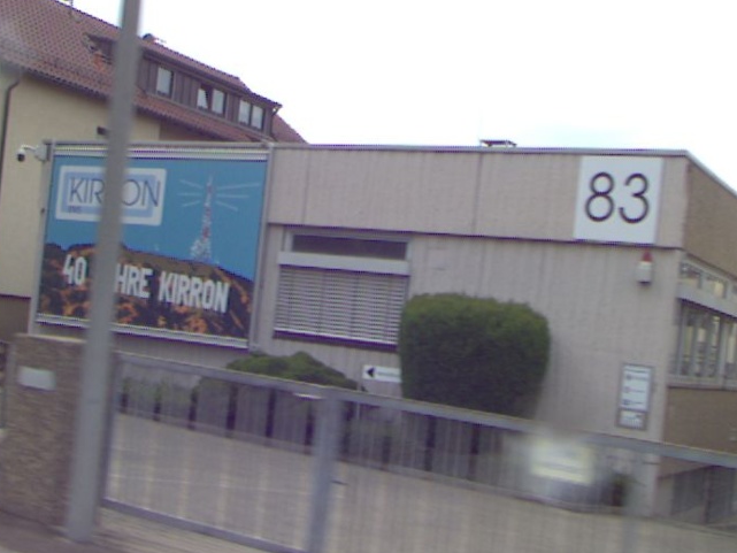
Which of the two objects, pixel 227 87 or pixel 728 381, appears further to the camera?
pixel 227 87

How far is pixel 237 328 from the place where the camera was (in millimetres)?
19718

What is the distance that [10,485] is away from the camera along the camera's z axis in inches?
281

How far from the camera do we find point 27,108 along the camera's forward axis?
28726mm

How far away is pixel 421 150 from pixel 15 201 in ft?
46.4

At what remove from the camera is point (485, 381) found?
1602cm

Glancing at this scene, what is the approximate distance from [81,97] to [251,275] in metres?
13.0

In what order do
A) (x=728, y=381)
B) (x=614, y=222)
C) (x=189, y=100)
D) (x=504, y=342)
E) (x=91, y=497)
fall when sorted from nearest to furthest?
1. (x=91, y=497)
2. (x=504, y=342)
3. (x=614, y=222)
4. (x=728, y=381)
5. (x=189, y=100)

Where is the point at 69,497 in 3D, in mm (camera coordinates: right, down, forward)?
(-1892, 1347, 7027)

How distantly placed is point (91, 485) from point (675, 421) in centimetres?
1218

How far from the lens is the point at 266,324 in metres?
19.6

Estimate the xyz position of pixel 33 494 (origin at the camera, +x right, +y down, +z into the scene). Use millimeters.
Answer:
(-2135, 1337, 7059)

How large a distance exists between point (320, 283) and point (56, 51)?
15486 mm

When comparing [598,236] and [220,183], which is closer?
[598,236]

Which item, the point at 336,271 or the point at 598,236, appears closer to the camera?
the point at 598,236

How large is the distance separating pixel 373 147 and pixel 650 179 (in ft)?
15.0

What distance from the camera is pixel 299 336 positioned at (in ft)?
63.7

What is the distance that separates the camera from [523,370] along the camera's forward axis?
52.7 ft

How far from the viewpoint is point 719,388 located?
1991 centimetres

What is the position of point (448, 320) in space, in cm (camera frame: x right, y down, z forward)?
(112, 61, 1608)

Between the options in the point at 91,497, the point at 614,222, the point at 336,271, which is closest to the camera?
the point at 91,497

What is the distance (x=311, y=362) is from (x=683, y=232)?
6015mm

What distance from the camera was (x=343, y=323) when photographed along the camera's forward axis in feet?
62.0
